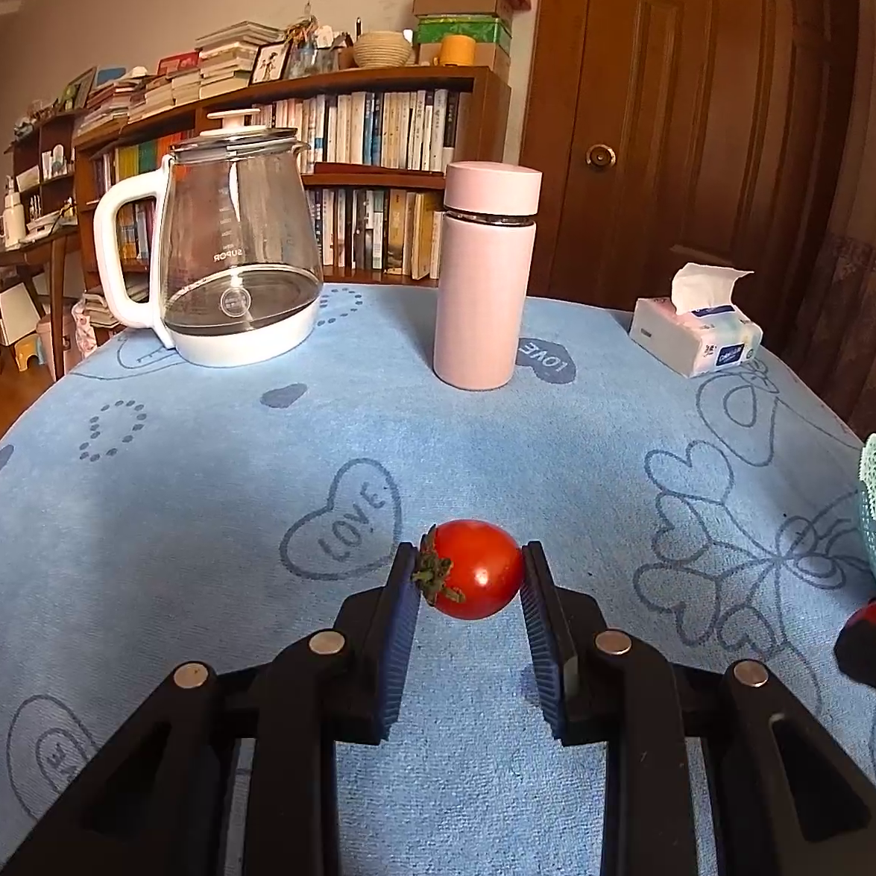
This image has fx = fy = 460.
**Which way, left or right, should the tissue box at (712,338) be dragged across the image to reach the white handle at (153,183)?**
left

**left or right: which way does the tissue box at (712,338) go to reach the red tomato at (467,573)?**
left

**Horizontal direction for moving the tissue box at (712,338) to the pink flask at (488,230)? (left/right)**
left

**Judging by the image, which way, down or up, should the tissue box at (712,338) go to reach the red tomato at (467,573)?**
down

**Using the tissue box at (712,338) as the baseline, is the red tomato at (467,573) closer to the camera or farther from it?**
closer

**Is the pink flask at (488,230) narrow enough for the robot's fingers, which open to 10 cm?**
Yes.

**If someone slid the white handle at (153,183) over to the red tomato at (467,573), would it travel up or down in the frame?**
down

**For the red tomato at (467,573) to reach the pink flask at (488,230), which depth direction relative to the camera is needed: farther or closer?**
farther

